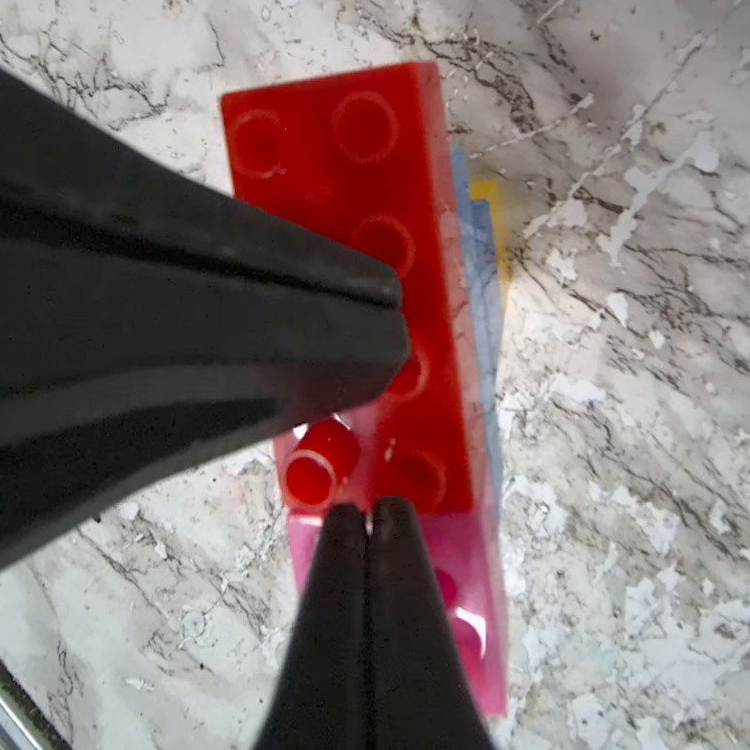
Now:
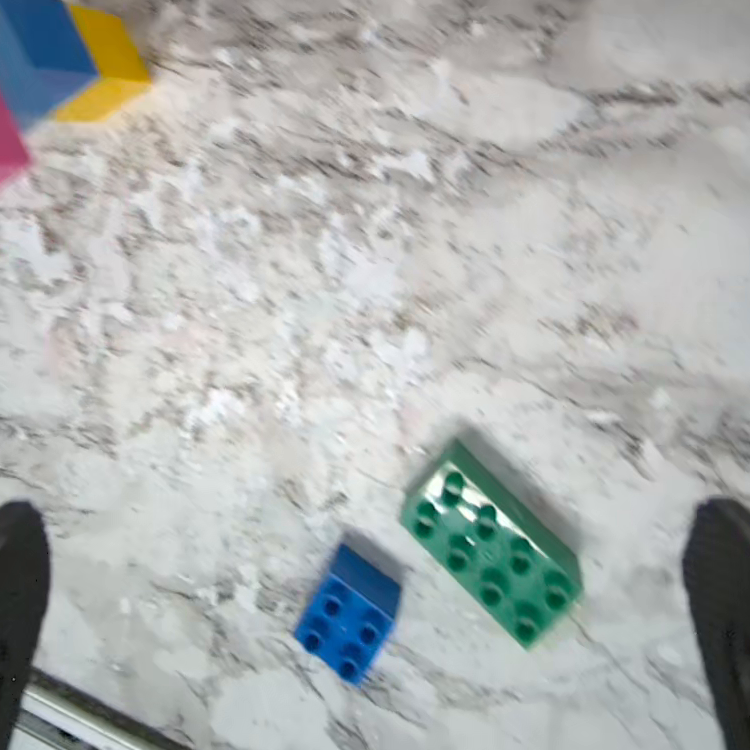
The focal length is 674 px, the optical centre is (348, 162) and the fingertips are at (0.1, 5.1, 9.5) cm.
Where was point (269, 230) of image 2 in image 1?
[573, 535]
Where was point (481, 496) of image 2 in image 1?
out of view
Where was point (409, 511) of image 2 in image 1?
out of view
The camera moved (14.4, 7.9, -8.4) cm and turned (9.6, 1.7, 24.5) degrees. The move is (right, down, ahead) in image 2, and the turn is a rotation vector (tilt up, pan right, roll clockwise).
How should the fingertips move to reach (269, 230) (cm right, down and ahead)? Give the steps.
Match in image 1: (573, 535)
Lens distortion: small
Corrected for the turn = (573, 535) rotated by (-9.6, -1.7, -24.5) degrees = (743, 548)
Parallax in x = 743 - 269 = 474 px
Pixels from centre = 743 - 348 = 395 px
Depth = (focal length * move right - pixels from centre * move ahead) / parallax = (674 * 14.4 - 395 * (-8.4)) / 474 = (9705.6 - (-3318)) / 474 = 13023.6 / 474 = 27.5 cm
Right of the camera ~ -3.2 cm
Down from the camera ~ 2.6 cm
Offset = (right, down, depth) - fingertips = (-3.2, 2.6, 27.5) - (0.1, 5.1, 9.5) = (-3.3, -2.5, 18.0) cm
Between the fingers? no
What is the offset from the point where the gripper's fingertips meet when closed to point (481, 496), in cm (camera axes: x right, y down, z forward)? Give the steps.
Match in image 1: out of view, so can't triangulate
Depth ~ 24.6 cm
Right of the camera ~ 4.9 cm
Down from the camera ~ 11.4 cm
Offset = (right, down, depth) - fingertips = (4.9, 11.4, 24.6) - (0.1, 5.1, 9.5) = (4.8, 6.3, 15.1) cm
Between the fingers? no
